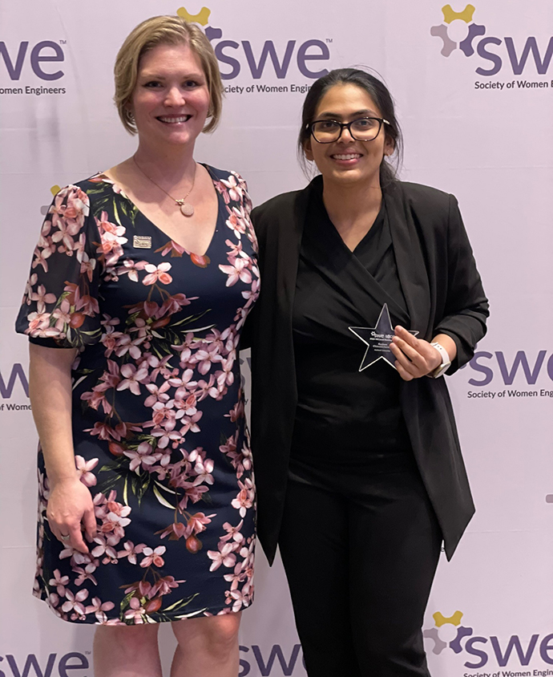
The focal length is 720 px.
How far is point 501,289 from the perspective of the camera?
7.38 feet

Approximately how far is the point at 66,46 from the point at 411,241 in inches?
47.2

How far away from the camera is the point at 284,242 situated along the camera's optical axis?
164 cm

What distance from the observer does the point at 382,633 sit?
164 centimetres

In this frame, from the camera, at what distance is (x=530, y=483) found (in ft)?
7.58

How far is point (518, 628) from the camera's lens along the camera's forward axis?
238 cm

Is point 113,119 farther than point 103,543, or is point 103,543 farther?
point 113,119

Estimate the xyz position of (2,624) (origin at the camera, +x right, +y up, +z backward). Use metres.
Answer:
(-0.88, -0.92, -2.32)

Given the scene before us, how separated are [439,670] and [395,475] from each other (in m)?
1.17

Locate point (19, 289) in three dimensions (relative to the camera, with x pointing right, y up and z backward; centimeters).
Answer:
(-78, 15, -217)

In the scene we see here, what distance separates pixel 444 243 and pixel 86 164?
1.11 metres

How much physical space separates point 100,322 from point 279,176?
91 centimetres

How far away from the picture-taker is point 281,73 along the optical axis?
212cm

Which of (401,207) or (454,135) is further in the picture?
(454,135)

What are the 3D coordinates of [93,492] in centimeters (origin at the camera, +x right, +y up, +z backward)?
(-38, -32, -151)

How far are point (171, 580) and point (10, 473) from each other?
93cm

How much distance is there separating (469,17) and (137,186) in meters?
1.21

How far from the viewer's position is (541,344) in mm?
2275

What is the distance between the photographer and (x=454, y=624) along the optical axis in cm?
238

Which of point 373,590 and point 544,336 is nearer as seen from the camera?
point 373,590

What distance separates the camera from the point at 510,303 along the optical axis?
2254 millimetres
